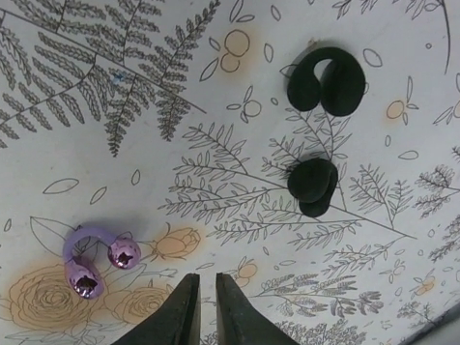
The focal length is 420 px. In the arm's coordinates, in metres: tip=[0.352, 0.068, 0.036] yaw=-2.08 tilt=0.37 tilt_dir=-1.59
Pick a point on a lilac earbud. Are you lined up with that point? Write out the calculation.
Lilac earbud: pixel (126, 252)
Where the gripper would land: (181, 224)
Error right in the picture ≈ -0.024 m
Error up in the picture ≈ -0.004 m
Picture right, in the arm's axes = (cos(yaw), sin(yaw)) = (cos(-2.08), sin(-2.08)) = (-0.487, -0.873)
Picture up, in the arm's axes = (-sin(yaw), cos(yaw)) = (0.873, -0.487)
Move = error right × picture right + error up × picture up = -0.024 × (-0.487, -0.873) + (-0.004) × (0.873, -0.487) = (0.008, 0.023) m
Target = tip + move = (0.352, 0.068) + (0.008, 0.023) = (0.360, 0.091) m
Distance to move = √(0.008² + 0.023²) = 0.024 m
Lined up (within 0.02 m)? 0.024 ≥ 0.02, so no
